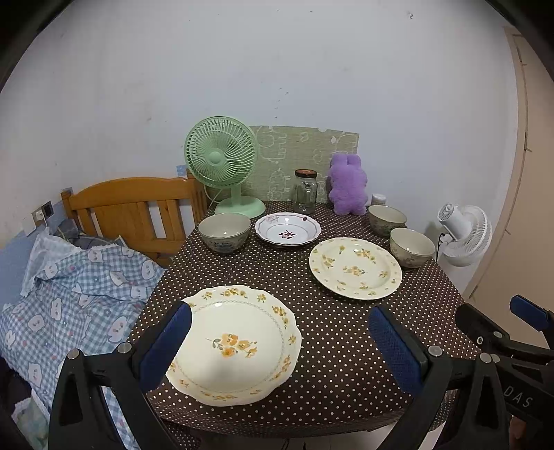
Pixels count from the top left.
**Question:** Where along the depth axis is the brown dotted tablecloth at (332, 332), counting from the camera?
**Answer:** 32.1 cm

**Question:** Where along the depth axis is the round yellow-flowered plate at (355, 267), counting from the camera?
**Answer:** 45.7 cm

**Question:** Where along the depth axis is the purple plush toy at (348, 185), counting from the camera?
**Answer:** 66.5 cm

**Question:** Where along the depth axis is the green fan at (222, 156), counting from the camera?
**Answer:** 50.9 cm

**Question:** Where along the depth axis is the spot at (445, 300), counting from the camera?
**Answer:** 35.8 cm

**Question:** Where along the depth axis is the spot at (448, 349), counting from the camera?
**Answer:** 25.7 cm

